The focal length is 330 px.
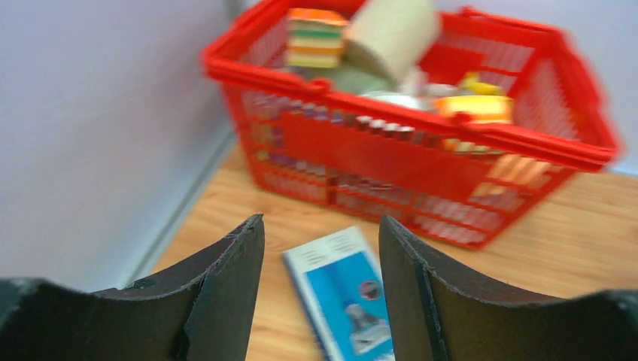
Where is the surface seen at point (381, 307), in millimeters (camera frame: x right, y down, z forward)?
(70, 152, 398)

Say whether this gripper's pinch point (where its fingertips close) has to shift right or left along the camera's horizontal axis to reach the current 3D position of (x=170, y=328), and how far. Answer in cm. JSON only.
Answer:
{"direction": "left", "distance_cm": 2.5}

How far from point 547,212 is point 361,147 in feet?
1.293

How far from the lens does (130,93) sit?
0.411m

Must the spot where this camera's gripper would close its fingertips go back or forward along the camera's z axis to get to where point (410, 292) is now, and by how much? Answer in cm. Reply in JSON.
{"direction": "back", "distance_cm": 5.2}

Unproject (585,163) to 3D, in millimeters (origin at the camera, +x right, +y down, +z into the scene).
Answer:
(246, -19, 303)

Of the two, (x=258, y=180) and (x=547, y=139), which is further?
(x=258, y=180)

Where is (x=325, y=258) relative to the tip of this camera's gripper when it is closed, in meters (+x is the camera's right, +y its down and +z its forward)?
(0.002, 0.083, 0.289)

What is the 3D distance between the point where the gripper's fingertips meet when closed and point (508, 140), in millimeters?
247

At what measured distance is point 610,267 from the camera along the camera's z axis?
1.619ft

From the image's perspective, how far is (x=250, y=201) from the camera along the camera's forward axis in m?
0.534

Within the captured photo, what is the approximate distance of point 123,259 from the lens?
44.9cm

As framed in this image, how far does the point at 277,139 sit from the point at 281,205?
0.138 m

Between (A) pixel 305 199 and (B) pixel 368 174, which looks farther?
(A) pixel 305 199

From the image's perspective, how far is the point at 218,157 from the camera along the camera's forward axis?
60.2 cm

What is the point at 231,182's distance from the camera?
0.560 metres

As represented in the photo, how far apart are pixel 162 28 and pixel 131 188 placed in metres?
0.226

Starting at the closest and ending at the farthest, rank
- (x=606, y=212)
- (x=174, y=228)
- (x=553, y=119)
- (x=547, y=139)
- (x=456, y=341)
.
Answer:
(x=456, y=341) < (x=547, y=139) < (x=553, y=119) < (x=174, y=228) < (x=606, y=212)

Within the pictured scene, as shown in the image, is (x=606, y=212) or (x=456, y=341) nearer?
(x=456, y=341)

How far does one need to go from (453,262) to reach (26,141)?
15.06 inches

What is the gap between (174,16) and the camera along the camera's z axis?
1.517 ft

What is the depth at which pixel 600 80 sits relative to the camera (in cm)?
55.7

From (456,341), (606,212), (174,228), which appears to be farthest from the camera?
(606,212)

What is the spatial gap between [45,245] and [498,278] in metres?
0.567

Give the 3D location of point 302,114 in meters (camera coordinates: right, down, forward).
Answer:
(-0.026, -0.081, 0.382)

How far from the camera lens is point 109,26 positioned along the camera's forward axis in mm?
360

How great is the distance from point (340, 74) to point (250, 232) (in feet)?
1.373
